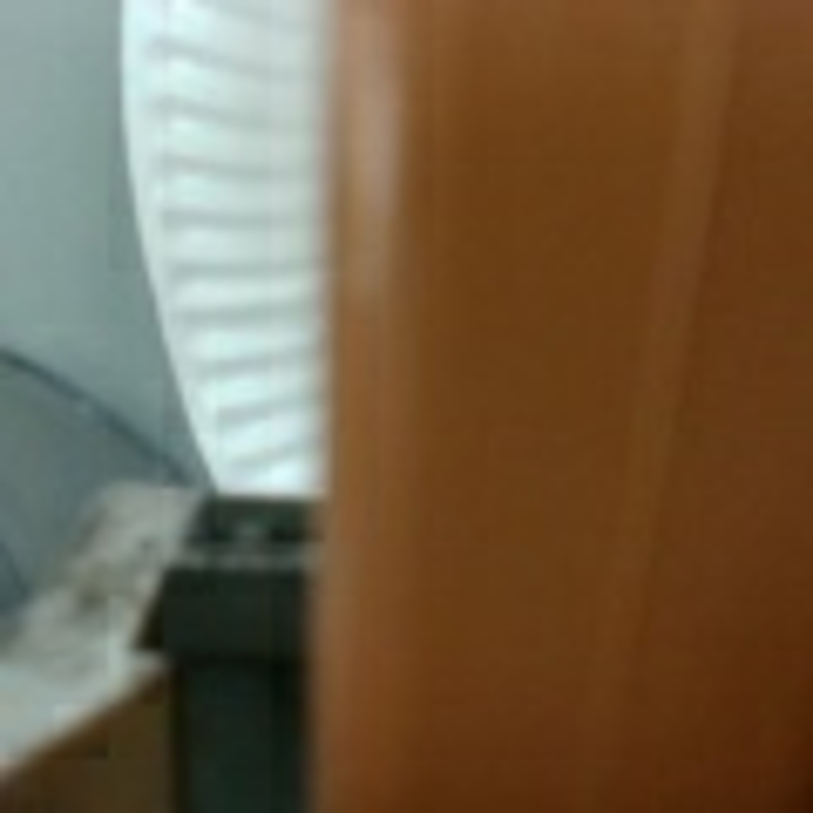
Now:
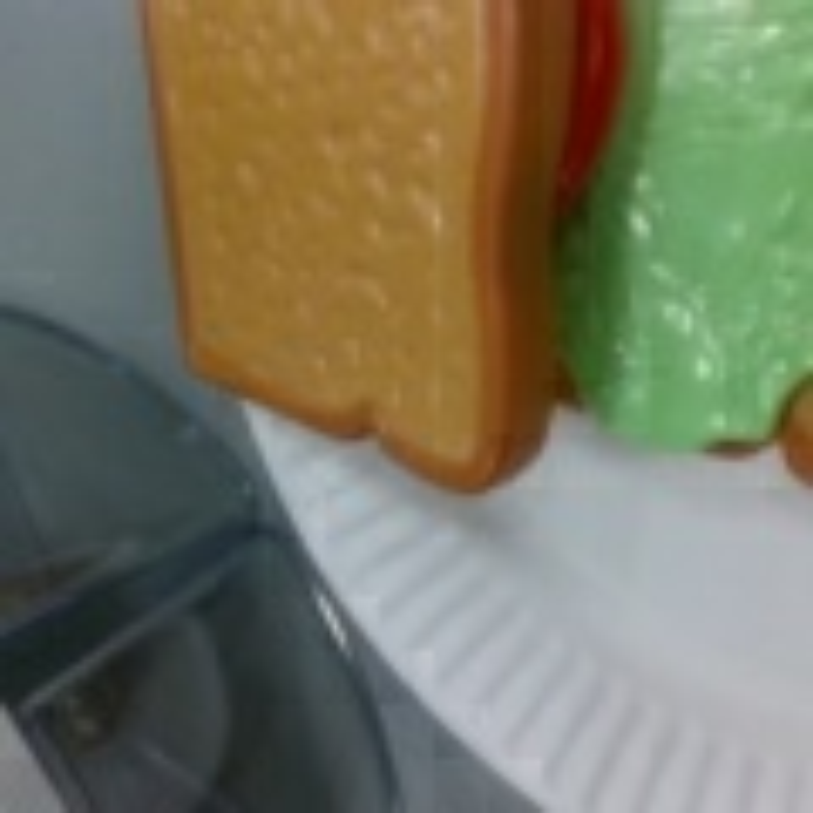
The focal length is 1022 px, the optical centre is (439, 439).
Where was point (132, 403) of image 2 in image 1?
[100, 440]
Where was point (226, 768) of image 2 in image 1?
out of view
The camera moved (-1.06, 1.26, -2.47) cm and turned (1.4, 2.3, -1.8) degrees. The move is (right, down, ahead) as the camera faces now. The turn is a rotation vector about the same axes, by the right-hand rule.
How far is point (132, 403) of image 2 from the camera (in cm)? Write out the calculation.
In image 1: (100, 440)
Lens distortion: small
With the camera's turn undone = (100, 440) rotated by (-1.4, -2.3, 1.8) degrees = (53, 454)
Parallax in x = 53 - 132 = -79 px
Pixels from centre = 53 - 439 = -386 px
Depth = (focal length * move right - pixels from centre * move ahead) / parallax = (1022 * (-1.06) - (-386) * (-2.47)) / (-79) = (-1083.32 - 953.42) / (-79) = -2036.74 / (-79) = 25.8 cm
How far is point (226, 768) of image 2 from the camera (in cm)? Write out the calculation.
In image 1: out of view, so can't triangulate
Depth by eye: about 26.3 cm
